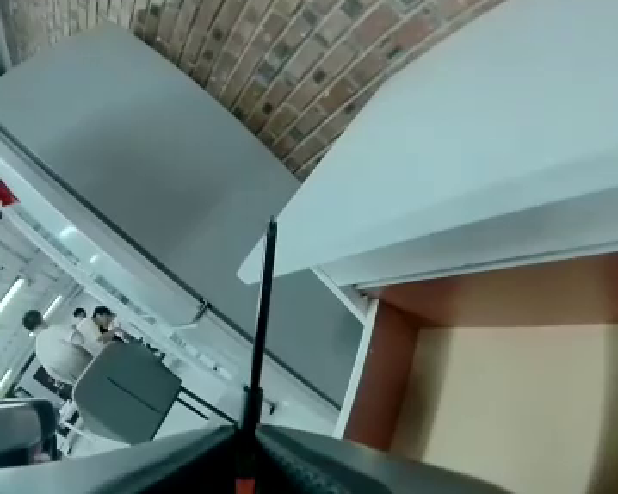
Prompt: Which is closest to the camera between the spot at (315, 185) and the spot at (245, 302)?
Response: the spot at (315, 185)

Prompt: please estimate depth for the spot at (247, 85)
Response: 73.3 centimetres

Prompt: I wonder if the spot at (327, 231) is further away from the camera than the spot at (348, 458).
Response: yes

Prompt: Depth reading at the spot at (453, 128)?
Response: 15.9 centimetres

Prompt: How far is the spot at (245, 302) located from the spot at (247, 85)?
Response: 64.5 centimetres

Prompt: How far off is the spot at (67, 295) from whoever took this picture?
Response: 332.9 centimetres

